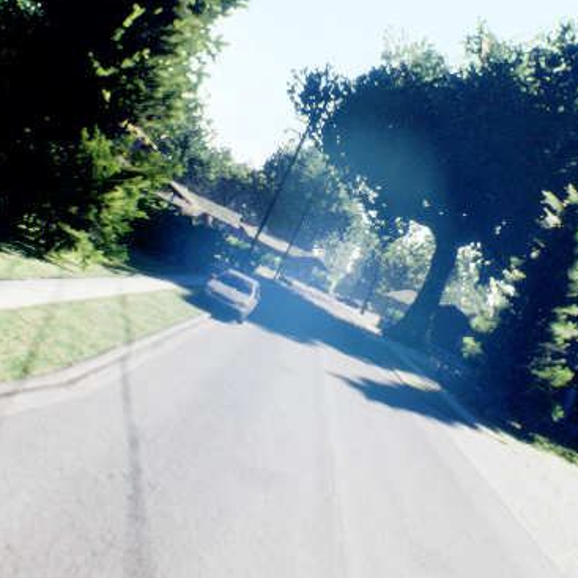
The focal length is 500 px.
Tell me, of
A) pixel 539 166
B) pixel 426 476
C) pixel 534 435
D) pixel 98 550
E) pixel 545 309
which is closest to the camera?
pixel 98 550

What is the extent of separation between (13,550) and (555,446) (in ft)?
93.0

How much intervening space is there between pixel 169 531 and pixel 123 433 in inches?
75.7

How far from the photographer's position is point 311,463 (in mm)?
9100

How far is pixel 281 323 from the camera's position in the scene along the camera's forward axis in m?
25.8

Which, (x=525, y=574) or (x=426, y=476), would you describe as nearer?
(x=525, y=574)

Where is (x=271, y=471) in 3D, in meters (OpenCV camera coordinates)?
(-0.22, 2.66, 8.09)

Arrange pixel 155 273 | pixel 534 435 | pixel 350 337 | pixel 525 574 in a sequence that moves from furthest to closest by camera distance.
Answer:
1. pixel 350 337
2. pixel 534 435
3. pixel 155 273
4. pixel 525 574

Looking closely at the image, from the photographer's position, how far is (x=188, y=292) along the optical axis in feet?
69.9

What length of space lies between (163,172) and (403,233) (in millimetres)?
38717

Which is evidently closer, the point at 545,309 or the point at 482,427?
the point at 482,427

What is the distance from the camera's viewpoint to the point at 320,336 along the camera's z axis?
28.1 meters

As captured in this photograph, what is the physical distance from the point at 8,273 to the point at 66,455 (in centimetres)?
779

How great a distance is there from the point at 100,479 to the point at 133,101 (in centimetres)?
1481

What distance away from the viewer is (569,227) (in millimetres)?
27177

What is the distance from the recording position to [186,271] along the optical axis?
29526 mm

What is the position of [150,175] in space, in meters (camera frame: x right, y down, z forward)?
(-4.84, -4.11, 17.77)

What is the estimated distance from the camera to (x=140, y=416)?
7959 millimetres

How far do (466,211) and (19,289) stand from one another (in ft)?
140

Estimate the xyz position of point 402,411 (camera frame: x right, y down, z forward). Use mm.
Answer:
(3832, 3934, 17273)

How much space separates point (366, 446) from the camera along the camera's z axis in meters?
11.5

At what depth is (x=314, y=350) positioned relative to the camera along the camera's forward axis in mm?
21900

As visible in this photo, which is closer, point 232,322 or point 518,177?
point 232,322
